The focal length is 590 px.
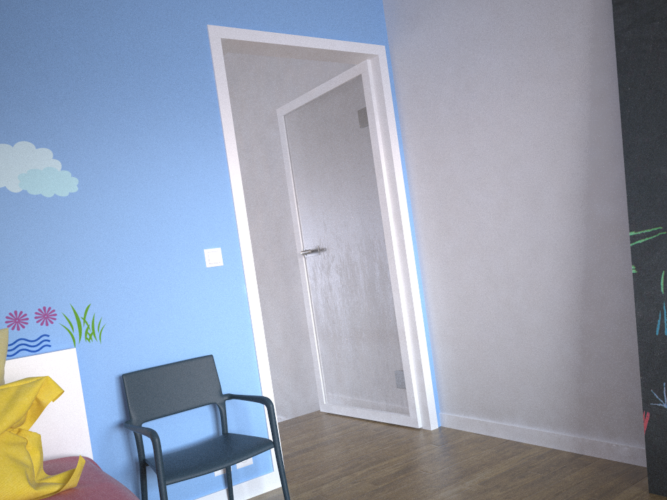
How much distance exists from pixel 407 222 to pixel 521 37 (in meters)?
1.08

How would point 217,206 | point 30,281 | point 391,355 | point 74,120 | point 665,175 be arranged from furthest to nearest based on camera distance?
point 391,355, point 217,206, point 74,120, point 30,281, point 665,175

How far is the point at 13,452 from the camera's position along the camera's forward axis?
1.56 metres

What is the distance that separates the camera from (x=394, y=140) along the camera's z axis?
129 inches

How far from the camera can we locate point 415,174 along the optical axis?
327 cm

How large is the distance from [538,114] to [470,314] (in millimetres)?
1028

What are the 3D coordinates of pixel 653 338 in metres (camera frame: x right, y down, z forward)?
(1.14, 0.31, 2.09)

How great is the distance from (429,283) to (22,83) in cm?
212

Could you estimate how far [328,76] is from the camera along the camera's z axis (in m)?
3.84

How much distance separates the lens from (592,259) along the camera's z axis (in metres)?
2.45

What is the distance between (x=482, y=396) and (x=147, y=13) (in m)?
2.38

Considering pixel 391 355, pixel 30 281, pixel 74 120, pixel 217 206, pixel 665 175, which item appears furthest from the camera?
pixel 391 355

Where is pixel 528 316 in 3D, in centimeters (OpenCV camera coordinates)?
(90, 31, 273)

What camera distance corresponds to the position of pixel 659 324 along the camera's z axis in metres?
2.07

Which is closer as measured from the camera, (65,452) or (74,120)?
(65,452)

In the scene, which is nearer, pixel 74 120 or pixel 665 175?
pixel 665 175

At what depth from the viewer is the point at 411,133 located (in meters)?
3.26

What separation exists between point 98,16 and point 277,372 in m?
3.11

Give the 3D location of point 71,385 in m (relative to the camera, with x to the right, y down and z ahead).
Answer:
(-0.97, 0.50, 2.18)

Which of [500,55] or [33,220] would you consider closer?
[33,220]

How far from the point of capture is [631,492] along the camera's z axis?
2.11 m

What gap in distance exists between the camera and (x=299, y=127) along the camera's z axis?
12.7 ft

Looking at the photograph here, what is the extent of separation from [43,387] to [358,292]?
2133mm
